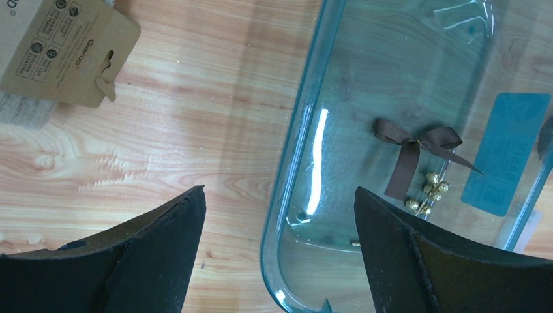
Of the brown ribbon bow at (x=411, y=147) and the surface at (x=455, y=148), the more remote from the camera is the surface at (x=455, y=148).
Along the camera's viewing axis, the cardboard tag at (x=65, y=52) is 7 inches out.
The range from the camera to the surface at (x=406, y=53) is 11 inches.
